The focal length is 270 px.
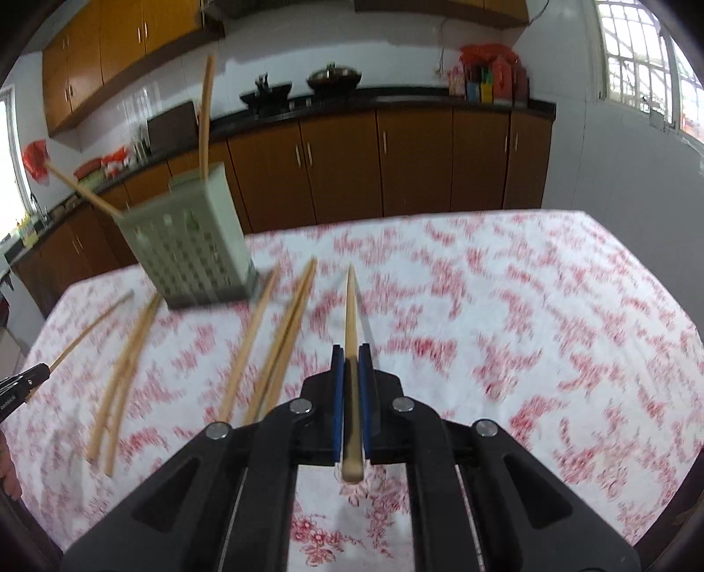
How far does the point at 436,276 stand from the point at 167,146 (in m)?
2.07

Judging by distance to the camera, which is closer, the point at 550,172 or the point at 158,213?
the point at 158,213

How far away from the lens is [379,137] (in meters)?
1.20

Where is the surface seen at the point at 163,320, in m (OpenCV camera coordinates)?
(-0.235, 0.042, 0.279)

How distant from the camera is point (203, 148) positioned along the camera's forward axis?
0.17 metres

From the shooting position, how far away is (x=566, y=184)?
1193mm

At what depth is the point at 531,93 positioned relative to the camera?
1.17 metres

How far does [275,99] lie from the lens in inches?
46.52

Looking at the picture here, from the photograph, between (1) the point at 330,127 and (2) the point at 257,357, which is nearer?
(2) the point at 257,357

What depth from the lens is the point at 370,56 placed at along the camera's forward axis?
1300mm

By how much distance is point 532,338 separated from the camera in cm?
20.9

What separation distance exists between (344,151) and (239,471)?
1390mm

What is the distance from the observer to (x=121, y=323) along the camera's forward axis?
0.922 ft

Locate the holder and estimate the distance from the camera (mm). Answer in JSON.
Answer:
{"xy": [189, 255], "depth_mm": 246}

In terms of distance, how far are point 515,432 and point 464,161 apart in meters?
1.50

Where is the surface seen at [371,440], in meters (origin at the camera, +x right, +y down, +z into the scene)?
(0.006, 0.044, 0.069)

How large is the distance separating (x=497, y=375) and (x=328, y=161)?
1309 mm

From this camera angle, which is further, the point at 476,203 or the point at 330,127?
the point at 476,203
